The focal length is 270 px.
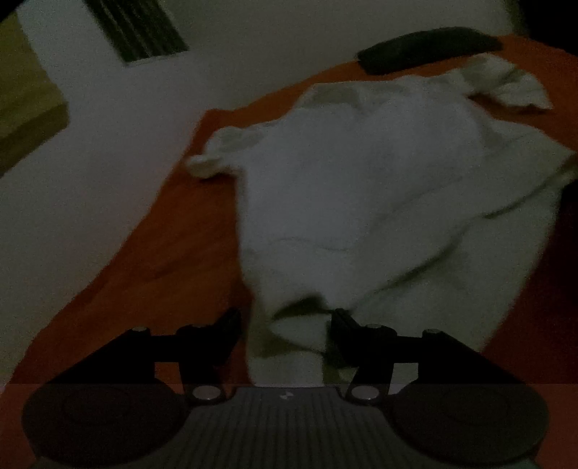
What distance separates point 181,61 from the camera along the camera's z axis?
890mm

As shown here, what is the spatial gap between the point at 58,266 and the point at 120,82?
57.6 centimetres

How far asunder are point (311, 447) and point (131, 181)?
70.6 cm

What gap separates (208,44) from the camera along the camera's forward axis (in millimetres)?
1029

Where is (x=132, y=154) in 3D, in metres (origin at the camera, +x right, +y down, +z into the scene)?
(-0.418, -0.253, 0.599)

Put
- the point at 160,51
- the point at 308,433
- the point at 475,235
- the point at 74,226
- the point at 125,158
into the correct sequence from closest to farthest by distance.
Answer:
the point at 308,433, the point at 475,235, the point at 74,226, the point at 125,158, the point at 160,51

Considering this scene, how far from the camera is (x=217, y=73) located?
45.09 inches

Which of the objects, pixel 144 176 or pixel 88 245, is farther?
pixel 144 176

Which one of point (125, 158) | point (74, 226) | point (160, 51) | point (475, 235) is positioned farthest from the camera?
point (160, 51)

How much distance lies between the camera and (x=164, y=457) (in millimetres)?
35

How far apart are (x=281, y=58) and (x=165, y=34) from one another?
1.889 ft

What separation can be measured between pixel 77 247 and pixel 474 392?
23.89 inches

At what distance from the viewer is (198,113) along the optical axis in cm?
92.1

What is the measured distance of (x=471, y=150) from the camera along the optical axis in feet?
0.74

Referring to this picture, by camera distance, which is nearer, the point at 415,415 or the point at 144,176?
the point at 415,415

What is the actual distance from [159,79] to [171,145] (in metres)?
0.30

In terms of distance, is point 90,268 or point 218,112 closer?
point 90,268

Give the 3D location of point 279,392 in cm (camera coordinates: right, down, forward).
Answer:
(-0.3, 3.7, 6.2)

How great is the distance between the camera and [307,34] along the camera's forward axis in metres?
0.98

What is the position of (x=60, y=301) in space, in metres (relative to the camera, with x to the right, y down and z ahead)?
(-0.430, 0.098, 0.362)

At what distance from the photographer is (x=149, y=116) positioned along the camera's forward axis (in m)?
0.68

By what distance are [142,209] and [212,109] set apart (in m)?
0.62

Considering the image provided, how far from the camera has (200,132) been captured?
0.86m
